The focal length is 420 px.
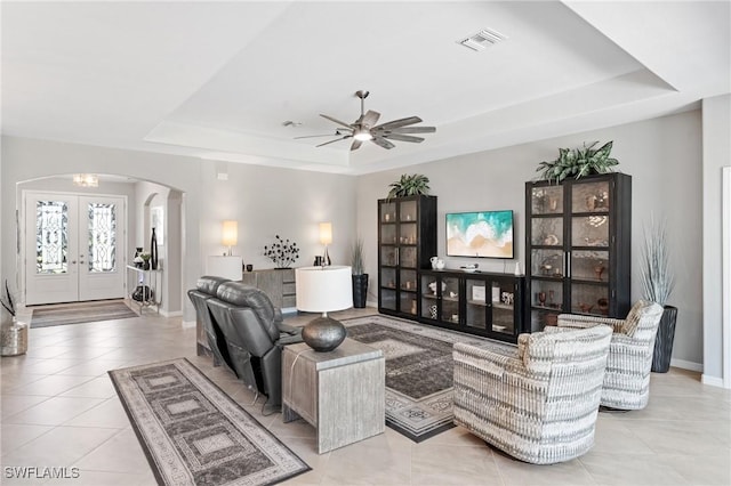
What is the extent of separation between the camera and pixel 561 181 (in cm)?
511

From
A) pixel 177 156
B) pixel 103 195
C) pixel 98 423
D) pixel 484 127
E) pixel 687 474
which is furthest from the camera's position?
pixel 103 195

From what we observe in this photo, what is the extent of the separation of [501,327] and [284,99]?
4056 mm

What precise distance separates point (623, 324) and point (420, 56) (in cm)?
291

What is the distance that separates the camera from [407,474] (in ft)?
8.32

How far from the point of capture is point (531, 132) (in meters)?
5.36

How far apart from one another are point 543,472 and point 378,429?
1.10 metres

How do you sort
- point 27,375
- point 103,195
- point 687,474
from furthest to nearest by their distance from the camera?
point 103,195, point 27,375, point 687,474

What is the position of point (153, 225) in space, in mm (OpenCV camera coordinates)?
(-4472, -374, 8969)

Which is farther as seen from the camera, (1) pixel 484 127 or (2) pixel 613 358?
(1) pixel 484 127

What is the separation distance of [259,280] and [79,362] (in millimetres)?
2884

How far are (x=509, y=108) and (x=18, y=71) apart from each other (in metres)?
4.91

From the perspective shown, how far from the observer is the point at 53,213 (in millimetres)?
9062

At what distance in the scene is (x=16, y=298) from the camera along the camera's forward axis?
541cm

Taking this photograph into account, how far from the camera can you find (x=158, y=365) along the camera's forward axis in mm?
4652

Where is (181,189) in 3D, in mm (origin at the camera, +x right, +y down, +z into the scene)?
(-2917, -840, 6719)

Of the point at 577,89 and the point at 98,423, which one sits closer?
the point at 98,423

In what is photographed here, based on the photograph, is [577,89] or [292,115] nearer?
[577,89]

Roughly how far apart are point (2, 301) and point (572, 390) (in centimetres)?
619

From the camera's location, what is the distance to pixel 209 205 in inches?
278

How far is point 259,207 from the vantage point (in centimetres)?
765

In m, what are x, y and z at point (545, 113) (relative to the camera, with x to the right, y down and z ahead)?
(2.07, -1.49, 4.89)

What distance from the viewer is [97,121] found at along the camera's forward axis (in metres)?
4.70
